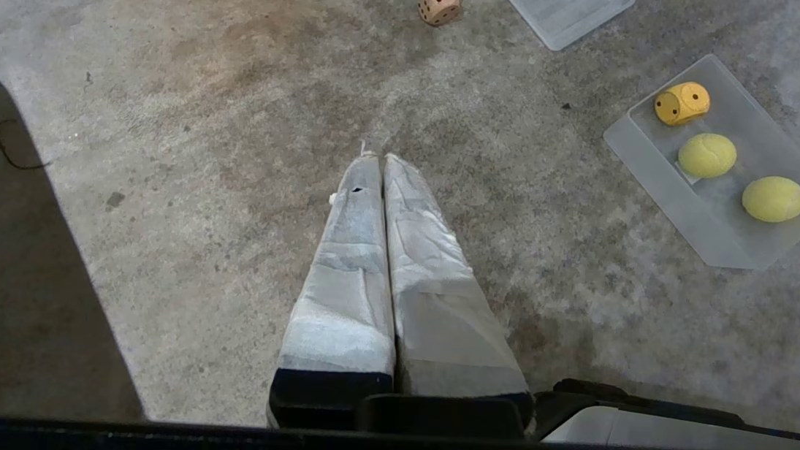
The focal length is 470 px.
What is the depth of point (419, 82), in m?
0.73
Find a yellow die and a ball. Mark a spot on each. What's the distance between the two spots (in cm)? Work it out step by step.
Yellow die: at (683, 101), depth ~ 69.2 cm
Ball: at (771, 199), depth ~ 66.6 cm
Offset across the image ~ 17.6 cm
Depth offset = 69.2 - 66.6 = 2.6 cm
Total distance = sqrt(offset across the image**2 + depth offset**2) = sqrt(17.6**2 + 2.6**2) = 17.8 cm
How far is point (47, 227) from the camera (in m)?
0.64
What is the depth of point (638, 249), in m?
0.69
